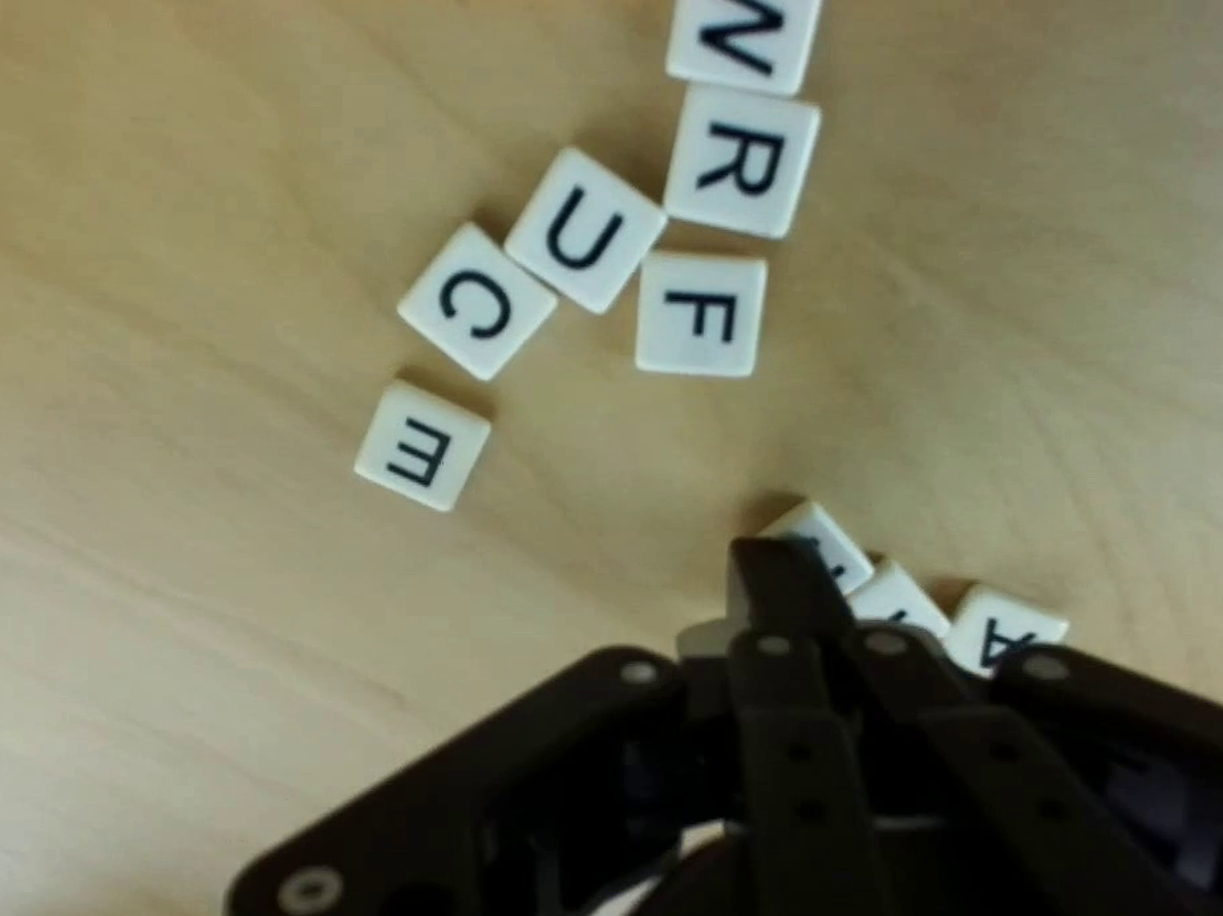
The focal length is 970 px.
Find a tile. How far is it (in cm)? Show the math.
Position in the image: (582, 236)
Opposite edges: (549, 283), (619, 178)
Apparent size = sqrt((619 - 549)^2 + (283 - 178)^2) = 126 px
True size ≈ 1.9 cm
Depth = focal length * true size / apparent size = 970 * 1.9 / 126 = 14.6 cm
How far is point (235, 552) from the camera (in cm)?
18.0
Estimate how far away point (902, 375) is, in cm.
15.7
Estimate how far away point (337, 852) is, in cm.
9.0
